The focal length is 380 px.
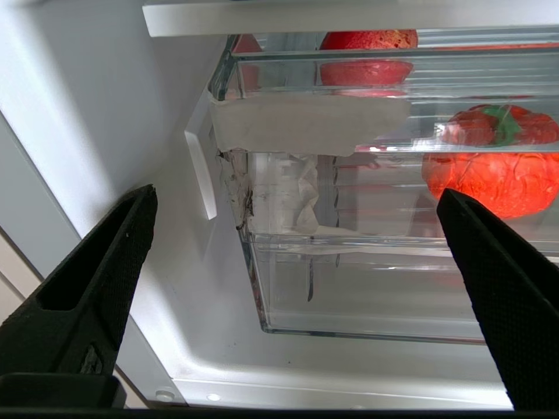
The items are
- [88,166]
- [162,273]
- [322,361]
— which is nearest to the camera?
[88,166]

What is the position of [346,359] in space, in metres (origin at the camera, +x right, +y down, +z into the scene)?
(0.036, 0.081, 0.208)

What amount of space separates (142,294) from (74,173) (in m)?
0.063

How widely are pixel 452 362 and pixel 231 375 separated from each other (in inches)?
4.64

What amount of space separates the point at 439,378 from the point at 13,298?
238 millimetres

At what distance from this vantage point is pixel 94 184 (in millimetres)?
115

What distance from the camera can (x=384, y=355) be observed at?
209 mm

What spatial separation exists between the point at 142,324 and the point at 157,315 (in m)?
0.011

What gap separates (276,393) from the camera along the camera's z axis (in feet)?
0.674

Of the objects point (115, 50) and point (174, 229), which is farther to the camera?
point (174, 229)

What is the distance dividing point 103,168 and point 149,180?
23 mm

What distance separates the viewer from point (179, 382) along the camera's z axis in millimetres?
201

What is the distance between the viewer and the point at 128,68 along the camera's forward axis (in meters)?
0.118

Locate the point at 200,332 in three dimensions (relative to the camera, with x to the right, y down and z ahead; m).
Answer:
(-0.041, 0.064, 0.196)

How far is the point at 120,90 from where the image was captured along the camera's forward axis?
0.379ft

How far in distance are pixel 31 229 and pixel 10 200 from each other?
1.2 centimetres

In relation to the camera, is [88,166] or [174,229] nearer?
[88,166]

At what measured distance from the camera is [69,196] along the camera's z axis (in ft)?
0.383

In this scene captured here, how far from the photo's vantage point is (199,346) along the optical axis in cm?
19.4

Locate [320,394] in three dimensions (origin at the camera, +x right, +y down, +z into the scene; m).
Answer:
(0.022, 0.099, 0.203)

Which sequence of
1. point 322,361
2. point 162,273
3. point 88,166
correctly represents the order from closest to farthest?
1. point 88,166
2. point 162,273
3. point 322,361

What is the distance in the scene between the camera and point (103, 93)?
10.9 cm
